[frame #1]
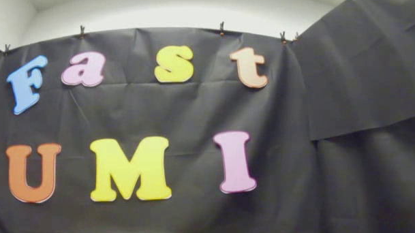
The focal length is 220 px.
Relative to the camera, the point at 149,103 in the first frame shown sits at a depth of 1.040 m.
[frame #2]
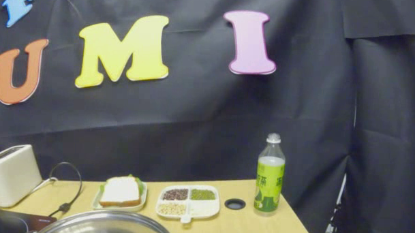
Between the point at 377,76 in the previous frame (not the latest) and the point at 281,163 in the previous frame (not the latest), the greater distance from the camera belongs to the point at 281,163 in the previous frame (not the latest).
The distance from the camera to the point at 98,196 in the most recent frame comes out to 0.530 m.
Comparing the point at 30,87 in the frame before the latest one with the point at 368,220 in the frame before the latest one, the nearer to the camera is the point at 368,220 in the frame before the latest one.
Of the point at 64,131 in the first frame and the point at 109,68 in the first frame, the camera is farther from the point at 109,68 in the first frame.
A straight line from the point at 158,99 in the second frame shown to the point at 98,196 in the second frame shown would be 0.431 m long.
